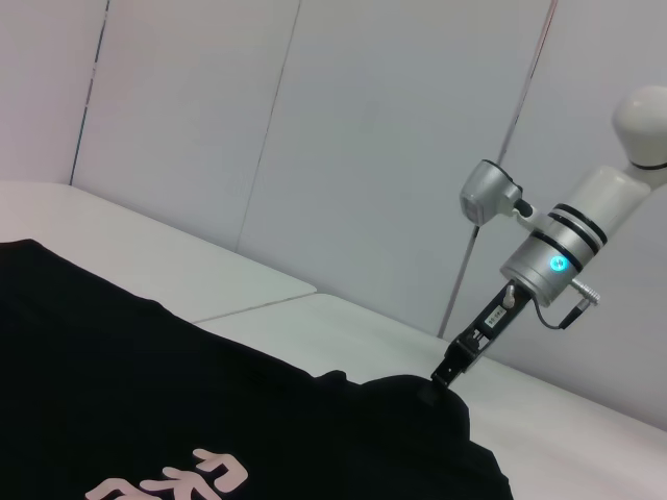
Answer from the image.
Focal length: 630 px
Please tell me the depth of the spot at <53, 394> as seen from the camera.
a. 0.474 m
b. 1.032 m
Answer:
a
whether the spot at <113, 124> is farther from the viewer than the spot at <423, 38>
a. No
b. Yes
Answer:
b
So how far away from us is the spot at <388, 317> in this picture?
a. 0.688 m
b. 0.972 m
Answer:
b
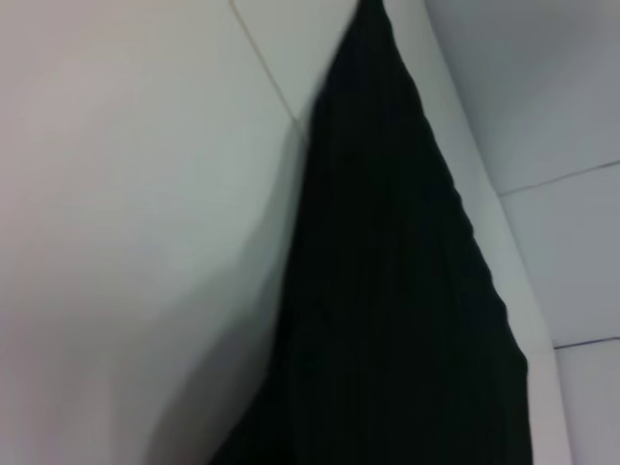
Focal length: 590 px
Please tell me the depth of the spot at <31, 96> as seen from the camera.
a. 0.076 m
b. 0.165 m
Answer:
b
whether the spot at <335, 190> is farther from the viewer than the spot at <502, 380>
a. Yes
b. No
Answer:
b
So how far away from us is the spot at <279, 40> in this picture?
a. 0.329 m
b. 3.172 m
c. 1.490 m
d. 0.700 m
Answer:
a
